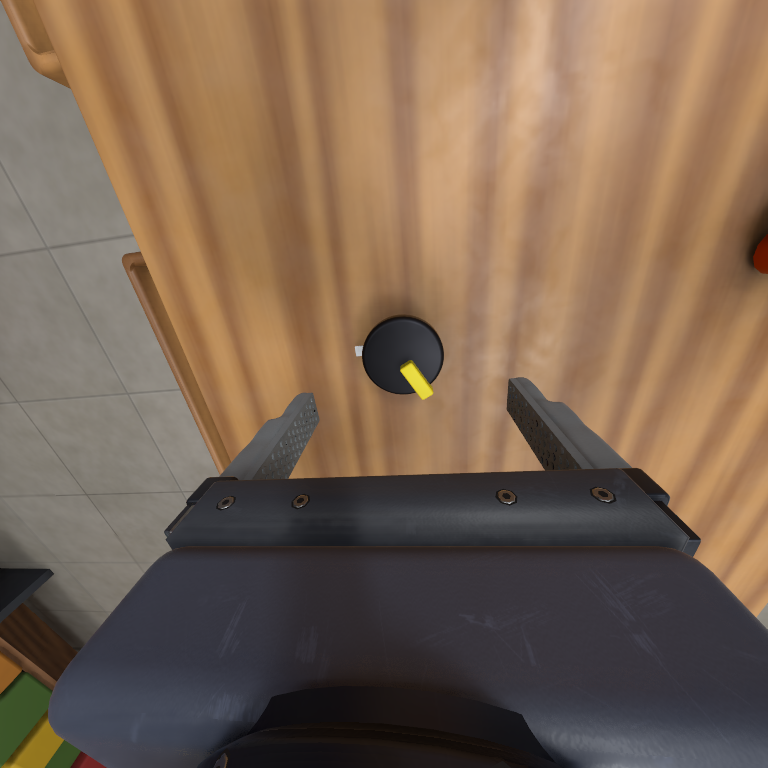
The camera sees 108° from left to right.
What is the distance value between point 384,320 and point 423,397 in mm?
70

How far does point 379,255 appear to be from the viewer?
228mm

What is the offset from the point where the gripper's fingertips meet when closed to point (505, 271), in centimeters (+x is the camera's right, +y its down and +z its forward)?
(8.5, -10.1, 6.3)

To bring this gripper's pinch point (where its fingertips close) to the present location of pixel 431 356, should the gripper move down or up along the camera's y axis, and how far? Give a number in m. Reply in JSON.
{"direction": "up", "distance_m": 0.032}

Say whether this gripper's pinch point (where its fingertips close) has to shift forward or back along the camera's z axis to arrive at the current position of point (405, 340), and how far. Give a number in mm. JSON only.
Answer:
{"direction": "forward", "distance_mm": 57}

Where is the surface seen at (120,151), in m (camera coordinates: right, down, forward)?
(-0.201, -0.177, 0.212)

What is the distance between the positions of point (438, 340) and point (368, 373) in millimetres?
64

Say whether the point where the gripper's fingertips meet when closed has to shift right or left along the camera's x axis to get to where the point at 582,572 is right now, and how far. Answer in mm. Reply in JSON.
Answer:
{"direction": "right", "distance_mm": 20}

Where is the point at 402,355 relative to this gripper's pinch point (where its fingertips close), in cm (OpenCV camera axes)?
(0.1, -3.3, 6.3)

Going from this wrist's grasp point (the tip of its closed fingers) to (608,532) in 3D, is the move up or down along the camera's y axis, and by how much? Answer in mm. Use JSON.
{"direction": "down", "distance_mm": 19}

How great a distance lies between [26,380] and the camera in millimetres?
1282

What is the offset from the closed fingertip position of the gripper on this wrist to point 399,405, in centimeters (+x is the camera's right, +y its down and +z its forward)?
(0.2, 1.2, 12.2)

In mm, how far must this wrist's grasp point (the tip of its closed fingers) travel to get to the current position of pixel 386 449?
161

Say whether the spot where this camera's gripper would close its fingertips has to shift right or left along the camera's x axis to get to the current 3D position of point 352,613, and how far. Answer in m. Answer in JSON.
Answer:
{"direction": "left", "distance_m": 0.019}

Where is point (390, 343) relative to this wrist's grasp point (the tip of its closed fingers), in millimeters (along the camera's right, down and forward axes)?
(-9, -42, 59)

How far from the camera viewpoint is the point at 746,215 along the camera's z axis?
199 mm

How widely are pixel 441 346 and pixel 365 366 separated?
6.4 cm

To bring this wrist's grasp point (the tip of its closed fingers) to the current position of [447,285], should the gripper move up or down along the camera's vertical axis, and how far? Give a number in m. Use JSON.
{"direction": "up", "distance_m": 0.093}

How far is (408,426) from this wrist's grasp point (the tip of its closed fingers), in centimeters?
13.7

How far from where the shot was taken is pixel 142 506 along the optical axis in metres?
1.591
